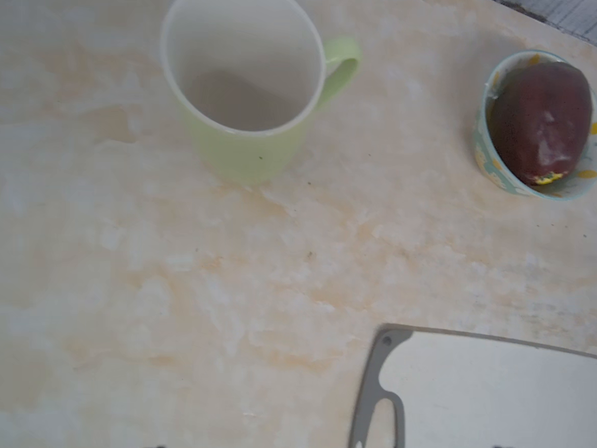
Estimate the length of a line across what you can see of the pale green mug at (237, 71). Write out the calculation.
Actual size ~ 8.4 cm
Edge pixels: (165, 17), (307, 123)
Apparent size = sqrt((307 - 165)**2 + (123 - 17)**2) = 177 px
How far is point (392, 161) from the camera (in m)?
0.299
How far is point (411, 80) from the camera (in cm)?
31.3
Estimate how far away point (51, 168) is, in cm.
23.8
